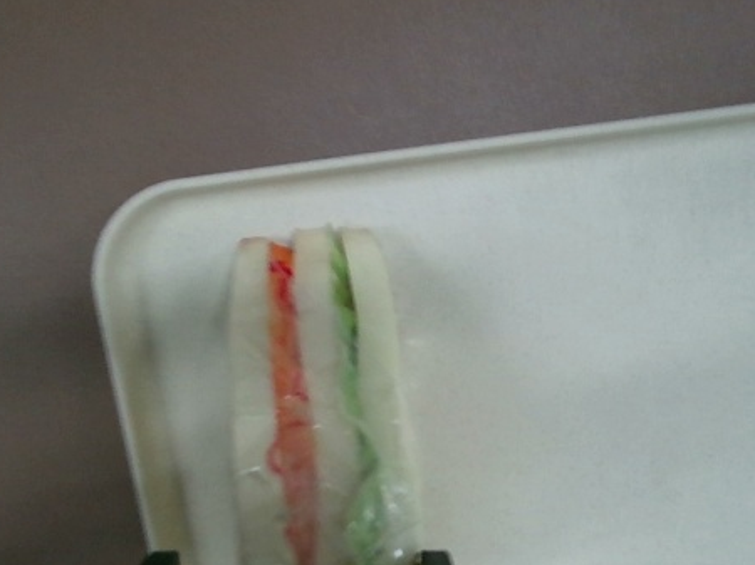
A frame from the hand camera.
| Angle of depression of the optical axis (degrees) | 86 degrees |
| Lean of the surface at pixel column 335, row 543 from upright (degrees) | 81 degrees |
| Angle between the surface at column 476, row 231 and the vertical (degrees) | 90 degrees |
